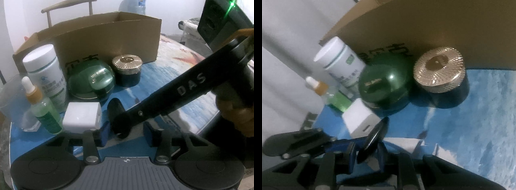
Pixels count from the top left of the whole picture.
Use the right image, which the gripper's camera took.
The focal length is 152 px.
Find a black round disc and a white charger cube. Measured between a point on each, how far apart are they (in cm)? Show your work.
Black round disc: pixel (373, 138), depth ≈ 13.2 cm
White charger cube: pixel (360, 120), depth ≈ 19.6 cm
Difference across the image ≈ 1.8 cm
Depth difference = 19.6 - 13.2 = 6.4 cm
Straight-line distance = sqrt(difference across the image^2 + depth difference^2) = sqrt(1.8^2 + 6.4^2) = 6.6 cm
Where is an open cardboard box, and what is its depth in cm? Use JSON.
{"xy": [438, 19], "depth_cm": 11.9}
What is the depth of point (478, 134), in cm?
11.7
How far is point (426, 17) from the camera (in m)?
0.12
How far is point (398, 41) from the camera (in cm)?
17.6
